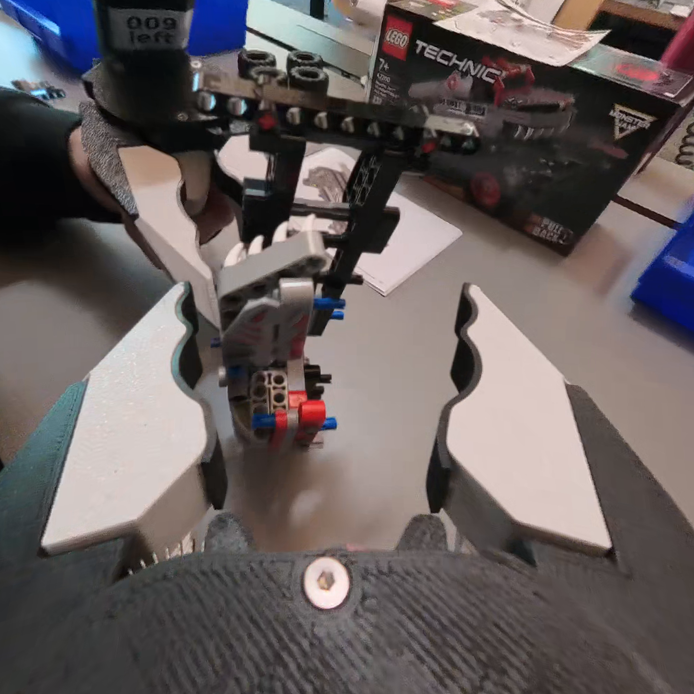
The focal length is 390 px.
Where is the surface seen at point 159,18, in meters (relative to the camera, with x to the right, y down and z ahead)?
(-0.092, -0.162, 0.170)

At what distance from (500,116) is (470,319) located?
0.317 meters

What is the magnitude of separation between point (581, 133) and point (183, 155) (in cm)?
30.8

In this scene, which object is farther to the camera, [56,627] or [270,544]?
[270,544]

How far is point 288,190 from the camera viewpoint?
12.2 cm

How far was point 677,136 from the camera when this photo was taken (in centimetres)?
145.9

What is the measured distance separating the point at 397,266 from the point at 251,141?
0.249m

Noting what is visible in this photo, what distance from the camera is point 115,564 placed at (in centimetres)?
5.6

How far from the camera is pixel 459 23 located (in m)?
0.323

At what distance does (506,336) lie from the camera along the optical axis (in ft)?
0.338

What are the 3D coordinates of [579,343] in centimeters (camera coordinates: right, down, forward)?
(18.3, -0.6, 31.6)

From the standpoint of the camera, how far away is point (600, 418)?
0.083 m

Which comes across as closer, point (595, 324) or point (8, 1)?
point (595, 324)

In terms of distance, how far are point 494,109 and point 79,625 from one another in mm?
414

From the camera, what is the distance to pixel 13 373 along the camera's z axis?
0.235m

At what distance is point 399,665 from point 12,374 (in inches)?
11.35

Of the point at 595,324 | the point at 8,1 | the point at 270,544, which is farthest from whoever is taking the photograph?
the point at 8,1

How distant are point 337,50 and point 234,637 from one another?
0.814 meters

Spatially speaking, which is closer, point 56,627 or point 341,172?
point 56,627

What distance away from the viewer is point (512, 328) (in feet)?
0.350

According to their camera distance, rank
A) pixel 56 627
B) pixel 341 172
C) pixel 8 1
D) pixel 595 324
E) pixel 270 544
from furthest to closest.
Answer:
pixel 8 1 > pixel 341 172 > pixel 595 324 > pixel 270 544 > pixel 56 627

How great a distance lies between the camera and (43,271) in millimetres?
282

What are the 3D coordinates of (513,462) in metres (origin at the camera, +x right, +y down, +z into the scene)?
(0.030, 0.020, 0.073)
